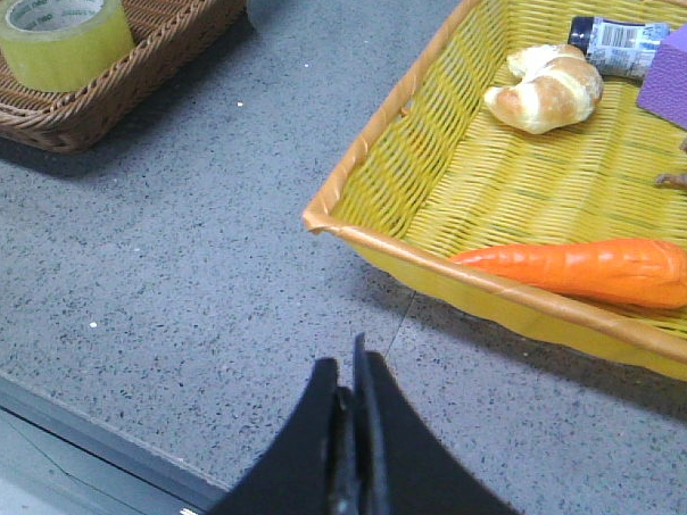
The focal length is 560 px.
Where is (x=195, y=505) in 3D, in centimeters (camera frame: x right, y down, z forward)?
(-8.1, 13.6, 31.2)

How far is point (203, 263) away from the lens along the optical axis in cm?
38.5

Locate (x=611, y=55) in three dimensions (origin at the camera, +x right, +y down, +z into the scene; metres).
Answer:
(0.226, -0.171, 0.474)

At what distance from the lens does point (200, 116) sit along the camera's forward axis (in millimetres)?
490

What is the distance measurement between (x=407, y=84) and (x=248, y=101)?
164mm

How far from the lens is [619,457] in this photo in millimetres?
299

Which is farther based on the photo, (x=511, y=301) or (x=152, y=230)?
(x=152, y=230)

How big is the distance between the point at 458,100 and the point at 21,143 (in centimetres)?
36.5

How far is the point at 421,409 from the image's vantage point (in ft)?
1.039

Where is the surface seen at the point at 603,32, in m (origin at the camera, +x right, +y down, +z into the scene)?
(0.218, -0.189, 0.472)

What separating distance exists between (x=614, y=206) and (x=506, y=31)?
0.707ft

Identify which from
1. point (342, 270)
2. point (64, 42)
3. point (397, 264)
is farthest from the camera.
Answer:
point (64, 42)

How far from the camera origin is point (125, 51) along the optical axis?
0.503m

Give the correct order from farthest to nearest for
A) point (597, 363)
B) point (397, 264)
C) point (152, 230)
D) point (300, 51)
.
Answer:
point (300, 51) → point (152, 230) → point (597, 363) → point (397, 264)

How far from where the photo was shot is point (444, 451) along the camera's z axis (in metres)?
0.079

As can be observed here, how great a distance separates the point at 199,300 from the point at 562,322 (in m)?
0.219

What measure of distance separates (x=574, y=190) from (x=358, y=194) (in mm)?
178

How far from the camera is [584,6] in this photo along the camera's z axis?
50.2 cm

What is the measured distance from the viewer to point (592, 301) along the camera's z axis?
33.3 centimetres

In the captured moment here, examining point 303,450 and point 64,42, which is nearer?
point 303,450

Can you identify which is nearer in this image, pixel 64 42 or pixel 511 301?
pixel 511 301

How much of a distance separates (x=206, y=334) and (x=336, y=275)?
0.092 meters

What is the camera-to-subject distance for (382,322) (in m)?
0.353
